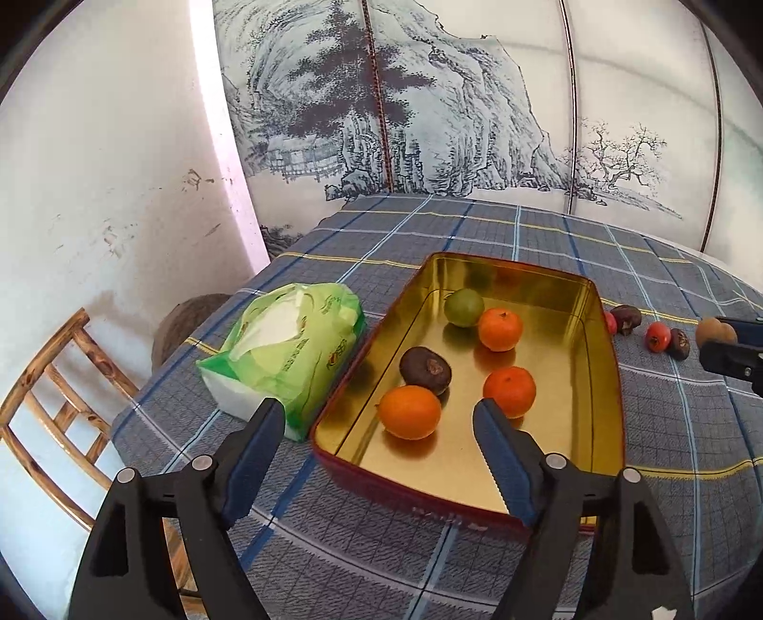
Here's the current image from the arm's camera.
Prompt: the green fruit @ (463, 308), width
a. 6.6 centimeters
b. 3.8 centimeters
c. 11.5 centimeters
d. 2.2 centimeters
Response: b

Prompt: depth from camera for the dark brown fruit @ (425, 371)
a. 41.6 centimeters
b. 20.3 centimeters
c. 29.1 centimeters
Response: b

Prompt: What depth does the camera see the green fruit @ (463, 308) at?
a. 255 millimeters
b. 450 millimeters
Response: a

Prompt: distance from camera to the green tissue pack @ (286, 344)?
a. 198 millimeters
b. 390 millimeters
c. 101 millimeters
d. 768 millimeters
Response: a

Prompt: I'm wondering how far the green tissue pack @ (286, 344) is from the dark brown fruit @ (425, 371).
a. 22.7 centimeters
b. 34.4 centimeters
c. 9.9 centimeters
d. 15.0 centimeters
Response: c

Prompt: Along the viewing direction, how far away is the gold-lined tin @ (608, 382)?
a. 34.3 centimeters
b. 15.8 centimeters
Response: b

